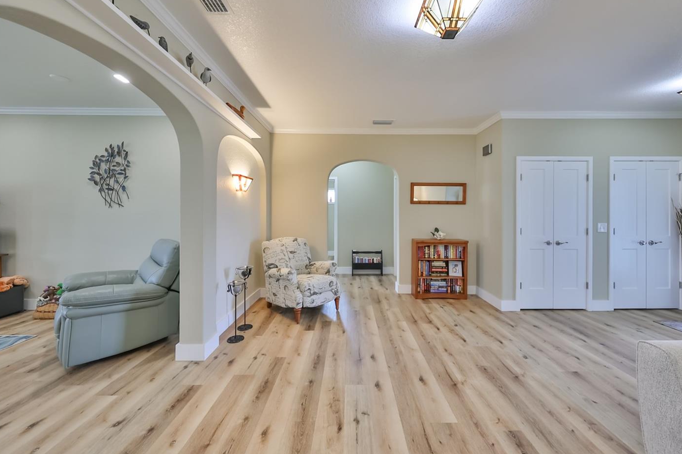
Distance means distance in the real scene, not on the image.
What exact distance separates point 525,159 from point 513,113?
663 millimetres

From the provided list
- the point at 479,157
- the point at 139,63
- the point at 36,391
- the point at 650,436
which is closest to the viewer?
the point at 650,436

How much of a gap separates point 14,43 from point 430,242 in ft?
16.1

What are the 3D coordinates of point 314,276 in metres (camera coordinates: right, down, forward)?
(-0.34, 0.66, 3.87)

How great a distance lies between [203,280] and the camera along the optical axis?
2.61 metres

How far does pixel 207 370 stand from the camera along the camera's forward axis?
2478 mm

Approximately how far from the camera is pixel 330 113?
154 inches

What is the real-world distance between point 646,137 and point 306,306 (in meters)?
5.22

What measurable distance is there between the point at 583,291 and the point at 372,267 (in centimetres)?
366

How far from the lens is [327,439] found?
67.0 inches

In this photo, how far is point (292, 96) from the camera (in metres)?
3.34

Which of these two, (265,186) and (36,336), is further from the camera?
(265,186)

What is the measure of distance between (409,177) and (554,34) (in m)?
2.73

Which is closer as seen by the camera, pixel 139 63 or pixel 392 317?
pixel 139 63

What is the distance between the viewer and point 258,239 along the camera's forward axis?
4316 millimetres

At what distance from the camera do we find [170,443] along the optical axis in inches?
67.2

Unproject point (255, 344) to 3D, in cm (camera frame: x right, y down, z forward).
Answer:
(-86, 119, 295)

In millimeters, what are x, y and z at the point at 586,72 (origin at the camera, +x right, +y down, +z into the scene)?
(2446, -1536, 2606)

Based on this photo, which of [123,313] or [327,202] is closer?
[123,313]

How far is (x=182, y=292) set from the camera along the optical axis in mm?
2641

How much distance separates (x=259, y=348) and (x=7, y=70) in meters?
3.68

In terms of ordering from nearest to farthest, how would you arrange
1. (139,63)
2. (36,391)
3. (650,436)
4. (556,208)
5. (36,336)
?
(650,436) → (139,63) → (36,391) → (36,336) → (556,208)

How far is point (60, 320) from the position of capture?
256cm
